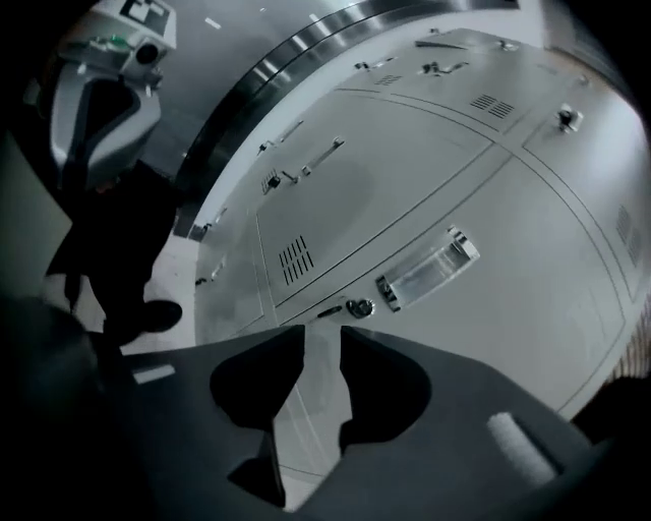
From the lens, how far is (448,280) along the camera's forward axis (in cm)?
13.2

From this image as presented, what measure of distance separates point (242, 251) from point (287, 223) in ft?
0.540

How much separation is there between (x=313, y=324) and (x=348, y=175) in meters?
0.239

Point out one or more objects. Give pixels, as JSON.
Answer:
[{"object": "locker door", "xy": [509, 225]}]

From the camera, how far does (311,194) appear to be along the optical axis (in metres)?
0.274

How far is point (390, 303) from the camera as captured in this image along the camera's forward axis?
0.157 m

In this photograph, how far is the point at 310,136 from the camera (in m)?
0.352

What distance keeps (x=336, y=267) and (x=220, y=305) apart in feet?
1.204

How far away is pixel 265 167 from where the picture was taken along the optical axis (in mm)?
446

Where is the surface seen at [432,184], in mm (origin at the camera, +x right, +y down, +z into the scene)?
(135, -93, 160)

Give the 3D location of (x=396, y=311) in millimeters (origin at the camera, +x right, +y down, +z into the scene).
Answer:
(75, 58, 152)

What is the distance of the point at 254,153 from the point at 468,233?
710 millimetres

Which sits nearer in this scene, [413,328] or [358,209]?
[413,328]

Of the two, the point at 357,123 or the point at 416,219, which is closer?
the point at 416,219

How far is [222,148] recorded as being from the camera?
44.1 cm

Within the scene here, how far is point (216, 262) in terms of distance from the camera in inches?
18.15

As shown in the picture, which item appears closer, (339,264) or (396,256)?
(396,256)

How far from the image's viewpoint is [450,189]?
0.147 meters
